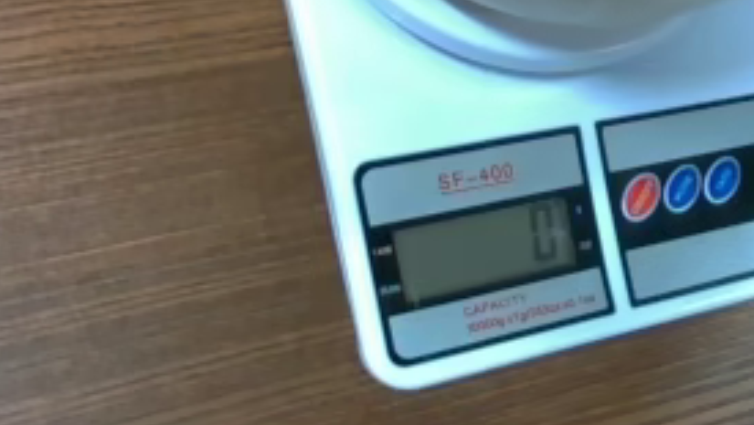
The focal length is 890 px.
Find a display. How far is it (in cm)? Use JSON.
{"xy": [505, 245], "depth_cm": 24.9}
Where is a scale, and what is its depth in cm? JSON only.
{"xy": [574, 187], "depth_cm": 25.7}
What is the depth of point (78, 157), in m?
0.237
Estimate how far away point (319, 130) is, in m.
0.239
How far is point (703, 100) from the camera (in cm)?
27.4
